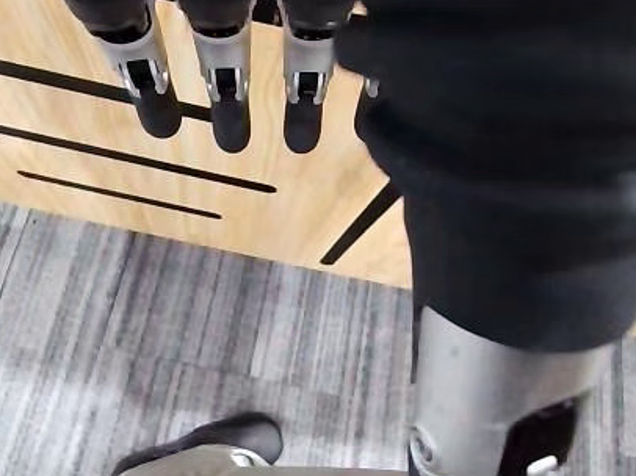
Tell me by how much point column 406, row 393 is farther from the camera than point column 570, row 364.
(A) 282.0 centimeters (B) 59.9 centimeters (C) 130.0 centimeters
(B) 59.9 centimeters

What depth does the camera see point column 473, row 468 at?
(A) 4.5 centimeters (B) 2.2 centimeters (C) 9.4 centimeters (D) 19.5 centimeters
(C) 9.4 centimeters

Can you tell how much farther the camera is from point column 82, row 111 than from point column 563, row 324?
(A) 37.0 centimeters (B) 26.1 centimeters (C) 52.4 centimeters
(B) 26.1 centimeters

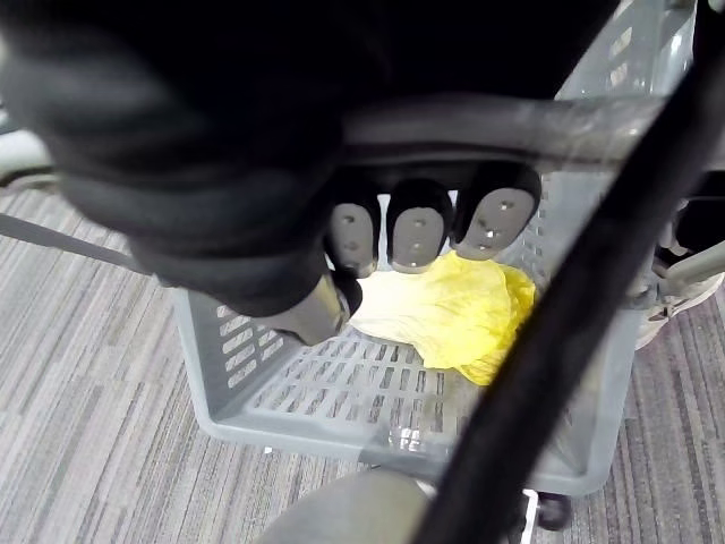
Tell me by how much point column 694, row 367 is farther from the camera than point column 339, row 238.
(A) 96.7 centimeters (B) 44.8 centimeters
(B) 44.8 centimeters

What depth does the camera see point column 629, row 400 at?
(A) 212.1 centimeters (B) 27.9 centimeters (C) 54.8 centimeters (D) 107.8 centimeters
(C) 54.8 centimeters

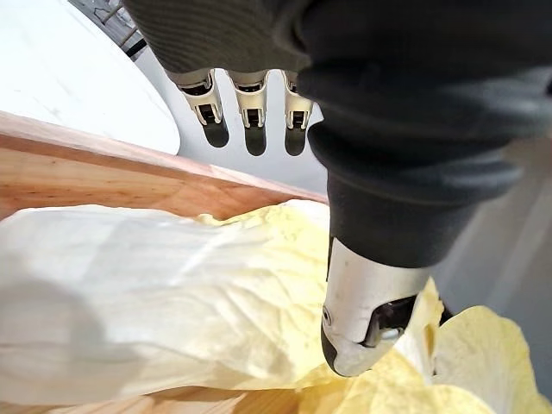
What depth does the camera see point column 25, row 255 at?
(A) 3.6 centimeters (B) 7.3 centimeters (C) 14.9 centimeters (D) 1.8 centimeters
(C) 14.9 centimeters

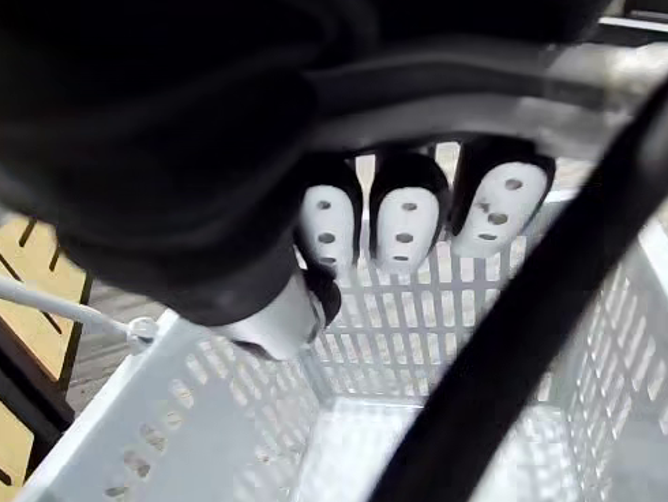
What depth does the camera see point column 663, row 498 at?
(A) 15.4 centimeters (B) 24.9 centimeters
(A) 15.4 centimeters

